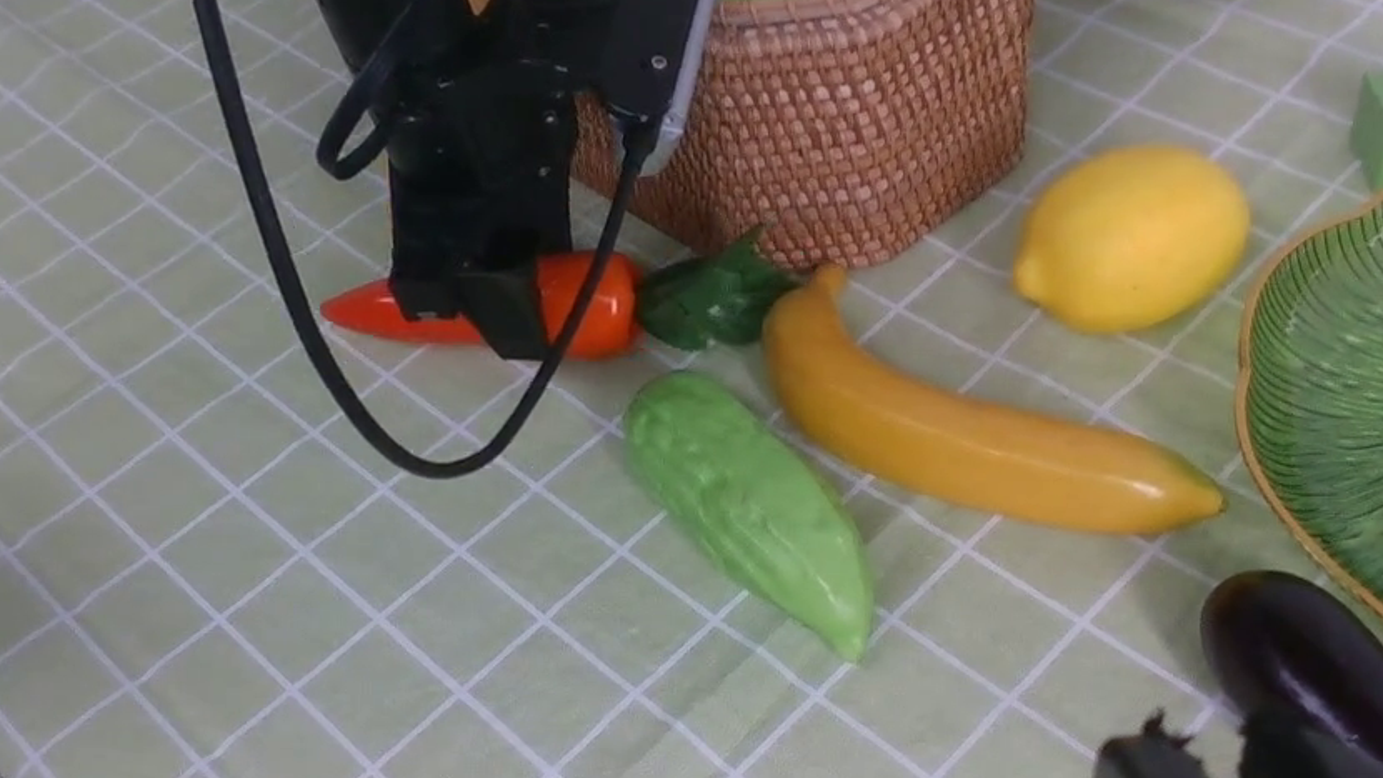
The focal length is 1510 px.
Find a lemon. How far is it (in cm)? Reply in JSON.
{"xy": [1138, 224], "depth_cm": 55.7}
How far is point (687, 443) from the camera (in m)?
0.534
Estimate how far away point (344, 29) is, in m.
0.471
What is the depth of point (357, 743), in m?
0.525
